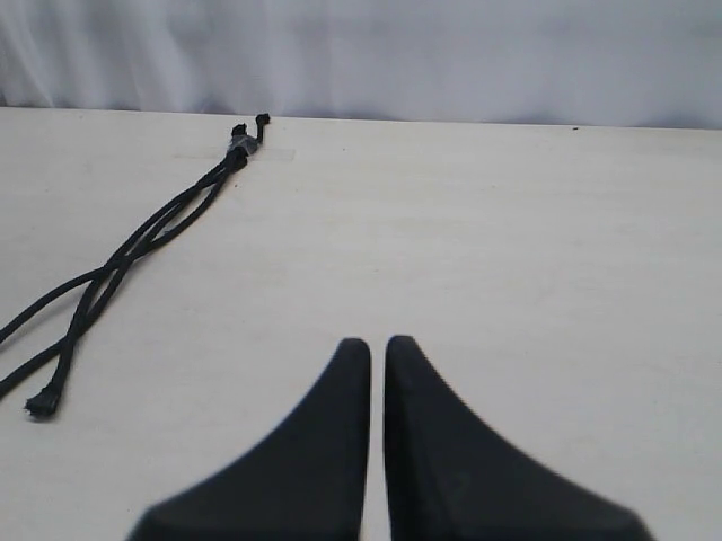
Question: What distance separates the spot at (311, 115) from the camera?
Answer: 70.4 centimetres

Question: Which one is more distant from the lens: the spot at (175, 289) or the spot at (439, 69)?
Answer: the spot at (439, 69)

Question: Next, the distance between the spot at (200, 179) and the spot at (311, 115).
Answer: 20.7 centimetres

